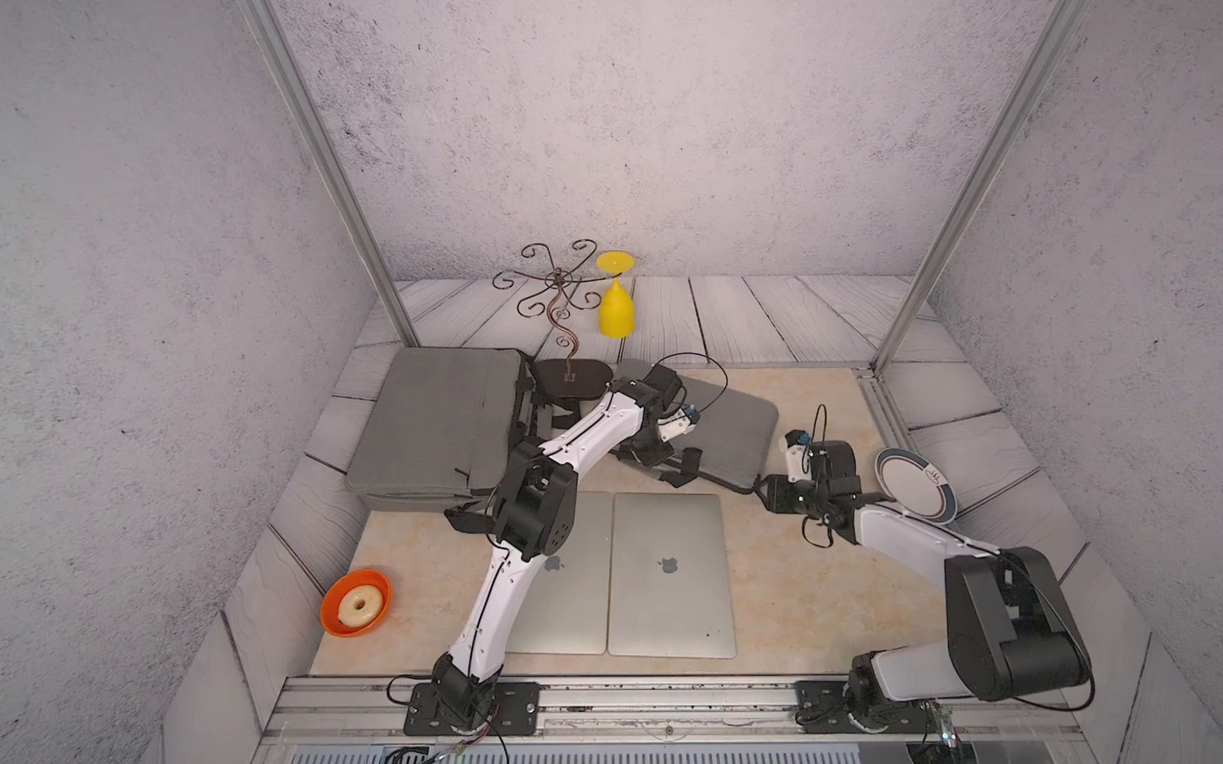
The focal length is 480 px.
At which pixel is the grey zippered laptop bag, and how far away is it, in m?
(443, 426), 1.014 m
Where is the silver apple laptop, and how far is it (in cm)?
(563, 607), 113.1 cm
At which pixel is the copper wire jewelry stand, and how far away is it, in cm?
(568, 377), 118.8 cm
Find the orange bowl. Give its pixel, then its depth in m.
(330, 601), 0.817 m
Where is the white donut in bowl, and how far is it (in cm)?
(358, 607), 81.7 cm
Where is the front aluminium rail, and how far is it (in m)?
(737, 708), 0.758 m
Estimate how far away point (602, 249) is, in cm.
102.5
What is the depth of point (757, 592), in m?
0.870
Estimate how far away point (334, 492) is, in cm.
89.9
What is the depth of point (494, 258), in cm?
104.3
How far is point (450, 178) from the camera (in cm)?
91.4
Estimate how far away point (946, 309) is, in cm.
102.4
